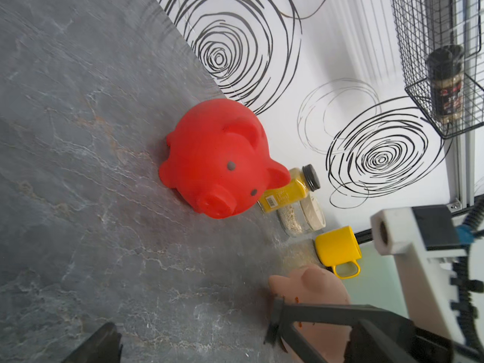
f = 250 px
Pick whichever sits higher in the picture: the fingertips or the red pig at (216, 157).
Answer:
the red pig at (216, 157)
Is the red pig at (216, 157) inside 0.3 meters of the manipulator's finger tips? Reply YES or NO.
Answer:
YES
